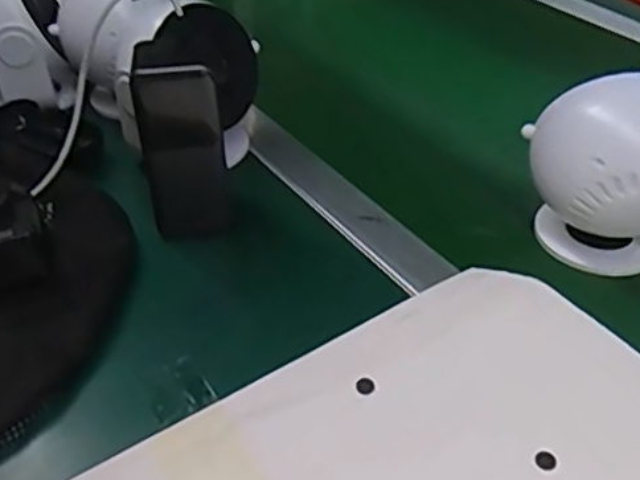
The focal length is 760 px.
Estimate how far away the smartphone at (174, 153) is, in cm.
50.9
